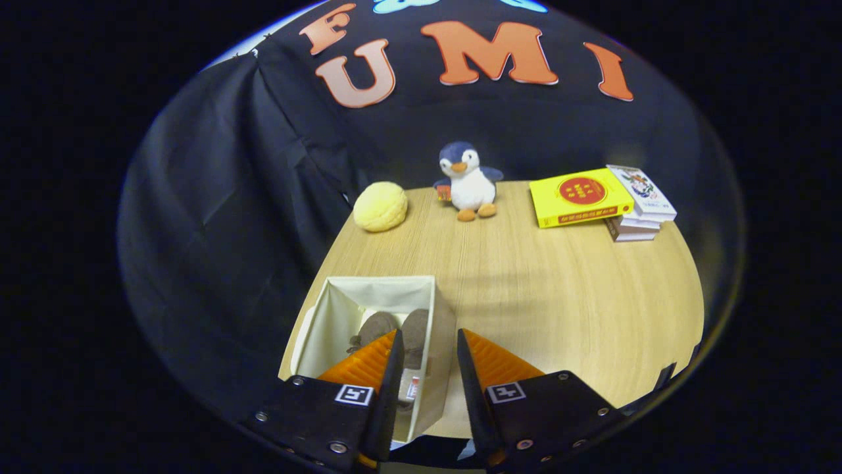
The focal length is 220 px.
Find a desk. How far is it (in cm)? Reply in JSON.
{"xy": [539, 296], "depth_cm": 38.9}
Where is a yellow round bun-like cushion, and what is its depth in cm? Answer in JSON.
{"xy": [380, 207], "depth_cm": 58.2}
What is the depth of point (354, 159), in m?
0.90
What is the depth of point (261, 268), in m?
0.72
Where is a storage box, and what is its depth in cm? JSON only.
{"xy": [342, 310], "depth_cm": 37.5}
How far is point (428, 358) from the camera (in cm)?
21.9
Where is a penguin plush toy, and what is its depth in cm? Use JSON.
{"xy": [468, 180], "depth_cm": 53.4}
